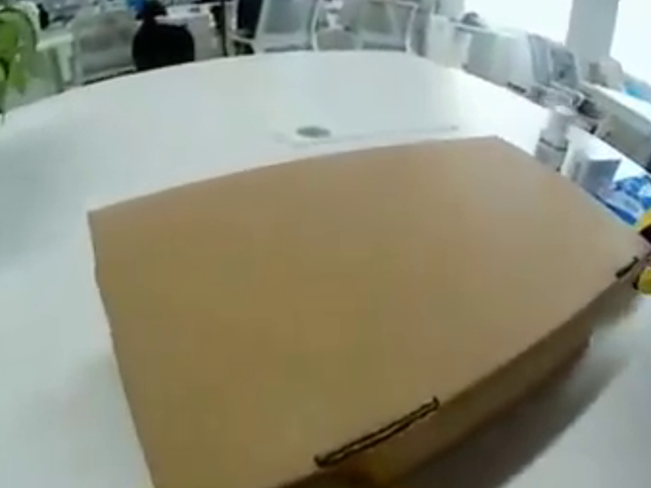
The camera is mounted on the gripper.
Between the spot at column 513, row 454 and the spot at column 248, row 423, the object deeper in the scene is the spot at column 513, row 454.
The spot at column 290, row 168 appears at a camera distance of 20.8 cm.
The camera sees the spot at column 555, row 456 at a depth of 18.2 cm.
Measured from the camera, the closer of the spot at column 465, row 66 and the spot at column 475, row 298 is the spot at column 475, row 298.
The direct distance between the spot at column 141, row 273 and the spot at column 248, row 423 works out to 7.3 cm.
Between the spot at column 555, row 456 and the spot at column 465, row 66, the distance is 502.8 cm.
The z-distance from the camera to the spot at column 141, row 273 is 13.7 cm.
